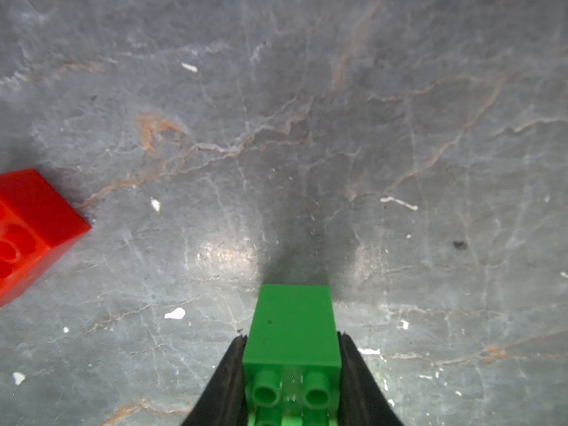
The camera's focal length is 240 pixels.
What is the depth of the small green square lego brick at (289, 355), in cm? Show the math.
True size ≈ 3.1 cm
Edges: (243, 355), (340, 355)
Apparent size = 340 − 243 = 97 px
Distance from the camera = focal length × true size / apparent size = 240 × 3.1 / 97 = 7.7 cm
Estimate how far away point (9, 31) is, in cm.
8.4
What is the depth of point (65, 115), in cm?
9.2
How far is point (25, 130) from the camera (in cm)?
9.5
